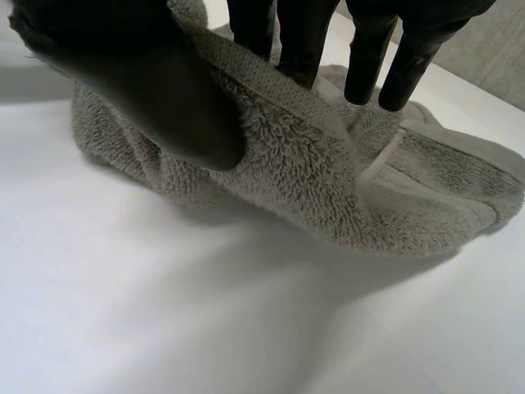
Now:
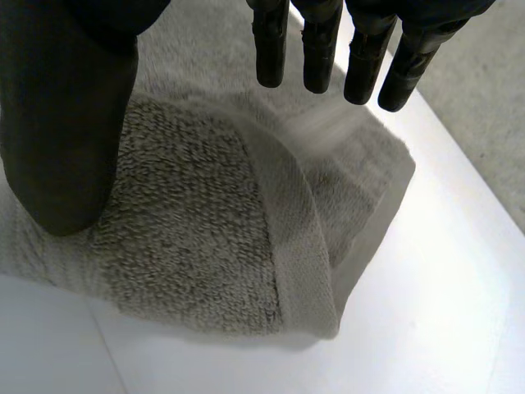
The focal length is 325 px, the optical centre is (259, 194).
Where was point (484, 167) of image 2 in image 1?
out of view
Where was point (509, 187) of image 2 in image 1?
out of view
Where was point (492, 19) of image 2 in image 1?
out of view
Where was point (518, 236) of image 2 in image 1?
out of view
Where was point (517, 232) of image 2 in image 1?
out of view
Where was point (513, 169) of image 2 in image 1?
out of view
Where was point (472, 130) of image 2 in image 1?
out of view
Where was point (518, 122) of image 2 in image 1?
out of view
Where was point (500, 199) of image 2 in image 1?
out of view
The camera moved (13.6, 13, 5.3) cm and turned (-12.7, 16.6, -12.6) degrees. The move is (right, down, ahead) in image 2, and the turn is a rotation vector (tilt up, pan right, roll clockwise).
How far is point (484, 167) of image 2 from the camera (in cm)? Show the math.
In image 1: out of view, so can't triangulate
Estimated depth ≈ 48.3 cm
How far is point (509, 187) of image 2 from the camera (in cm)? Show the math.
In image 1: out of view, so can't triangulate
Estimated depth ≈ 46.8 cm
